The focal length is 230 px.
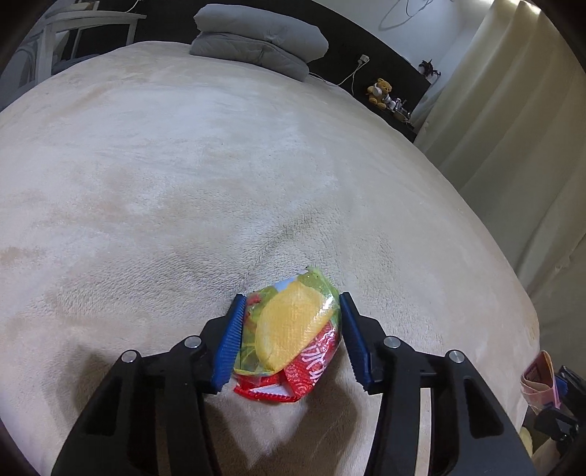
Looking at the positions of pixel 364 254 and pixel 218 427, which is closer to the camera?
pixel 218 427

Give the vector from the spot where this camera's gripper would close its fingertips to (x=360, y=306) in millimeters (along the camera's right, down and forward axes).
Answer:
(43, 6, 9)

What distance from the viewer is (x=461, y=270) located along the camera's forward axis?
10.29 inches

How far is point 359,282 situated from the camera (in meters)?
0.152

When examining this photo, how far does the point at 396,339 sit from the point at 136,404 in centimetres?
9.4

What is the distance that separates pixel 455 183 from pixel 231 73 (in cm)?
158.6

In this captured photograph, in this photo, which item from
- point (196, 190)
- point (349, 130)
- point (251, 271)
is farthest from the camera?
point (349, 130)

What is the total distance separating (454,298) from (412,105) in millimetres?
2214

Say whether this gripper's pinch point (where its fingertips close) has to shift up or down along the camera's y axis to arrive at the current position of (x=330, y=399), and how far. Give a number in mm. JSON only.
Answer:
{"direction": "down", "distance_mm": 47}

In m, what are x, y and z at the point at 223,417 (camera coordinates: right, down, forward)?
(-0.031, 0.075, 0.073)

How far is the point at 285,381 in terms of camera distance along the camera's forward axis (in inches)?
3.48

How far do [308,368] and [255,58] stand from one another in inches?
46.69

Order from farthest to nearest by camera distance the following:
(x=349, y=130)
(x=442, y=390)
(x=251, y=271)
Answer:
(x=349, y=130) > (x=251, y=271) > (x=442, y=390)

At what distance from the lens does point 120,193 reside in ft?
0.360

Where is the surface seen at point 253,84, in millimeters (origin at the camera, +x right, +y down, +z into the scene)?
(-103, -400, 457)

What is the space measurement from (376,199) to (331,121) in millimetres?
287

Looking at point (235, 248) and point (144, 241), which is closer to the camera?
point (144, 241)

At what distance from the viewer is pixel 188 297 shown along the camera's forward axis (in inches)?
3.79

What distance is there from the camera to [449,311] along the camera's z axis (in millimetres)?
183

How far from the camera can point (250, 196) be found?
0.159 metres

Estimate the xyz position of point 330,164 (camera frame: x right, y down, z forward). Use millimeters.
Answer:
(44, -97, 262)

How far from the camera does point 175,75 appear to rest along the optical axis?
351mm

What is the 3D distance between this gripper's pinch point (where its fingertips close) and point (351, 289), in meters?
0.040

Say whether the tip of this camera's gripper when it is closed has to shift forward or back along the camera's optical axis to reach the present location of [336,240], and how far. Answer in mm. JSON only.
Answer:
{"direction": "forward", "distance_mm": 36}

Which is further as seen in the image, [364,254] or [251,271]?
[364,254]

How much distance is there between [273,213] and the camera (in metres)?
0.156

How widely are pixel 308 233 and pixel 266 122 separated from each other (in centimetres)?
21.0
